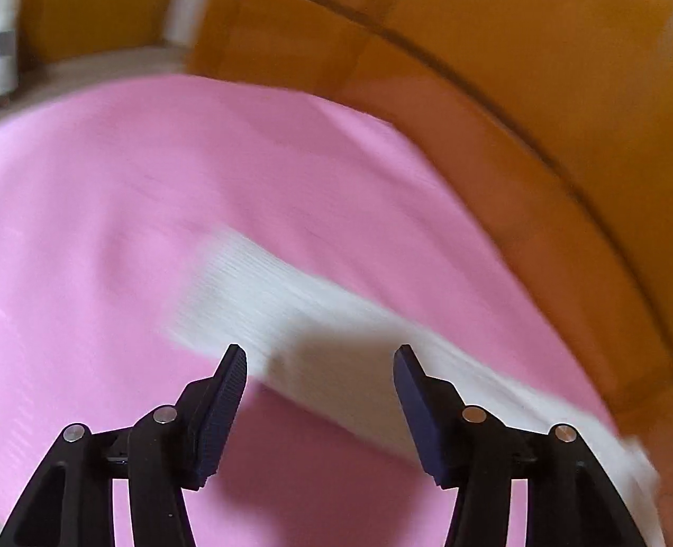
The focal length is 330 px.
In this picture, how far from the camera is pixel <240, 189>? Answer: Approximately 0.263m.
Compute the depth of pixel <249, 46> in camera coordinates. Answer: About 0.565m from the camera.
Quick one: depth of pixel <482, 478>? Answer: Estimated at 0.056m.
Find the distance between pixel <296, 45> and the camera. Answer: 0.503m, roughly.
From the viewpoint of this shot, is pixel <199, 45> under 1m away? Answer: Yes.
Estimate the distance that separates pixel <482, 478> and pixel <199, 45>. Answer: My estimate is 0.951m.
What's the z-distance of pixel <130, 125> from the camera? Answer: Roughly 0.238m from the viewpoint.
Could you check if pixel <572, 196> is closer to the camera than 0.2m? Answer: No.
